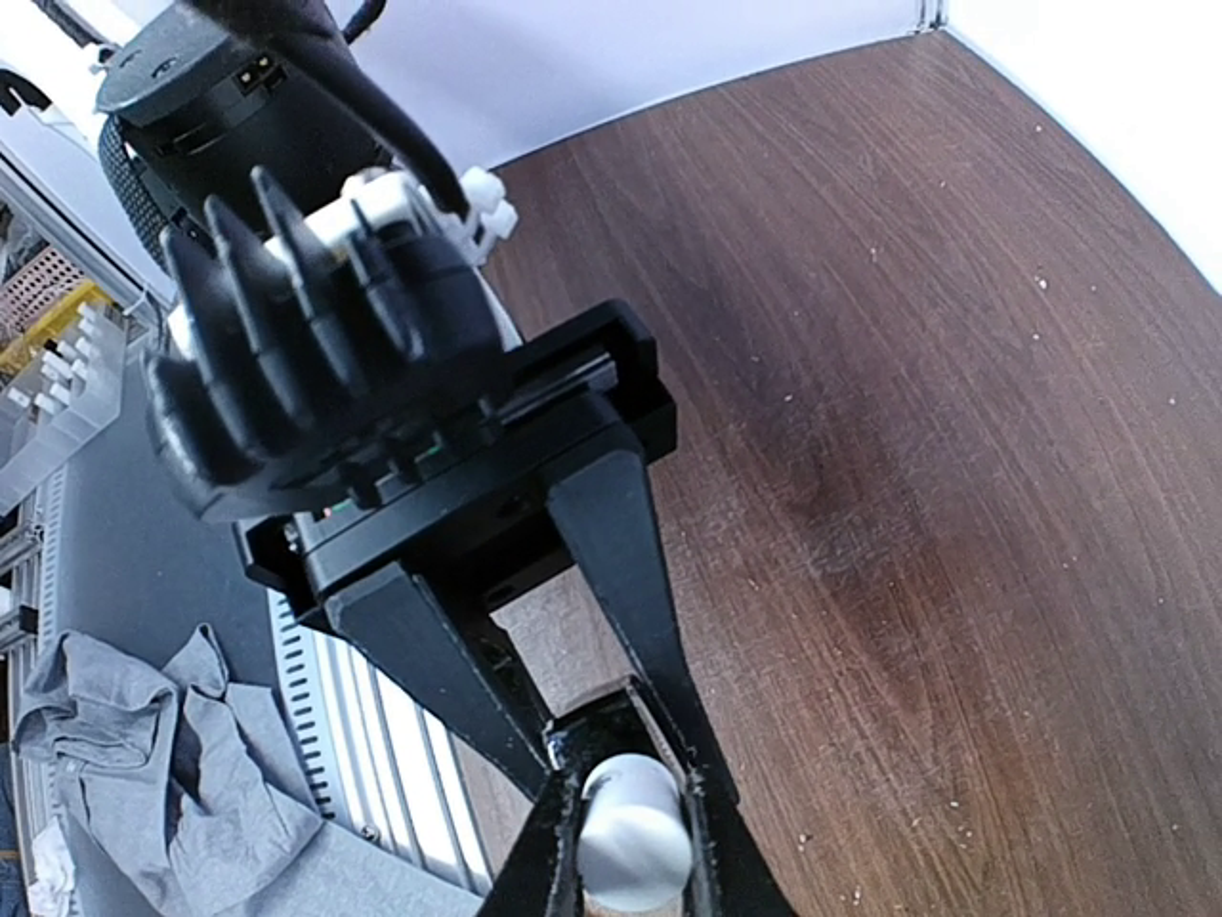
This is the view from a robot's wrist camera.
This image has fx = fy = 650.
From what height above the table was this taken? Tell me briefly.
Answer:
It's 387 millimetres up.
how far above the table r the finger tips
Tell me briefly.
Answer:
The tips are 283 millimetres up.
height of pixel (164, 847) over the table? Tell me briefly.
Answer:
Its height is 64 millimetres.
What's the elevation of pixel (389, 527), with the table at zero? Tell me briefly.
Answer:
Its height is 283 millimetres.
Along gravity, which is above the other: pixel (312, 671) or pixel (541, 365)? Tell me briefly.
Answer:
Pixel (541, 365) is higher.
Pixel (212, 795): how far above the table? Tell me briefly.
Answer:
It's 30 millimetres up.
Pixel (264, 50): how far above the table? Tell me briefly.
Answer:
It's 346 millimetres up.
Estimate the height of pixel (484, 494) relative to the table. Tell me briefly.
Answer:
Its height is 281 millimetres.
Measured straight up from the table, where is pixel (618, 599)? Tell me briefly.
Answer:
Its height is 270 millimetres.
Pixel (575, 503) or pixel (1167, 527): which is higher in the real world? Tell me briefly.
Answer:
Pixel (575, 503) is higher.
